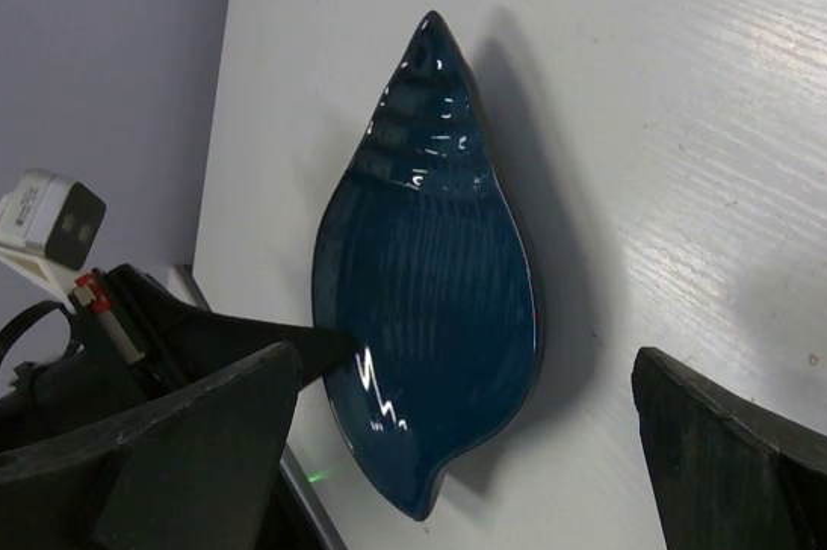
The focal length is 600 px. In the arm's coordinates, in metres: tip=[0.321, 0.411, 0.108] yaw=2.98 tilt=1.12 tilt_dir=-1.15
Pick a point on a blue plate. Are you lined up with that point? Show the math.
Blue plate: at (421, 269)
Spot straight below the gripper: (654, 336)
Gap right in the picture ≈ -0.109 m
Gap up in the picture ≈ 0.024 m
Picture right, in the arm's axes = (cos(yaw), sin(yaw)) = (cos(2.98), sin(2.98)) = (-0.987, 0.161)
Picture up, in the arm's axes = (-sin(yaw), cos(yaw)) = (-0.161, -0.987)
Move = gap right × picture right + gap up × picture up = -0.109 × (-0.987, 0.161) + 0.024 × (-0.161, -0.987) = (0.104, -0.041) m
Target = tip + move = (0.321, 0.411) + (0.104, -0.041) = (0.425, 0.370) m
Distance to move = √(0.104² + (-0.041)²) = 0.112 m
Lined up (within 0.02 m)? 0.112 ≥ 0.02, so no
